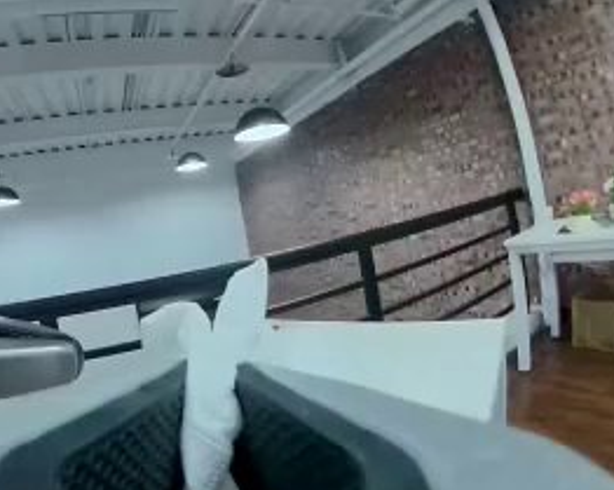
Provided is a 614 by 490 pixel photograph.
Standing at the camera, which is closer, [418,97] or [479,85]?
[479,85]

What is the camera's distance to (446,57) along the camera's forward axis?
9.046 ft

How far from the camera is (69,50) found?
2221 millimetres

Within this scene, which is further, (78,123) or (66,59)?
(78,123)

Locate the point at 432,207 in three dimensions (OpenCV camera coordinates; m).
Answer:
(1.162, -0.324, 3.306)

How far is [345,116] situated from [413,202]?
4.281 ft

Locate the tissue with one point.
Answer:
(212, 392)

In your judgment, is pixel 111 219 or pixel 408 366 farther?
pixel 111 219

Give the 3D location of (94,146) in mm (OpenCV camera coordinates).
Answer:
(-3143, -1429, 4534)

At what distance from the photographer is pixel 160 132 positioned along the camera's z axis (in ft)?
15.52

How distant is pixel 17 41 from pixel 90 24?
0.67m

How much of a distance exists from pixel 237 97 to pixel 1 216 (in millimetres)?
3942

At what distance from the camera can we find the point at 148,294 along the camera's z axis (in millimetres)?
1221

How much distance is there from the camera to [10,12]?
4.331 feet

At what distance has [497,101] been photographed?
8.298 ft

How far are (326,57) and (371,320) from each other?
301.3 centimetres

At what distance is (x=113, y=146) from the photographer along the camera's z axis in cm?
467.4

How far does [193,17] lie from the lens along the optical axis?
2.54m
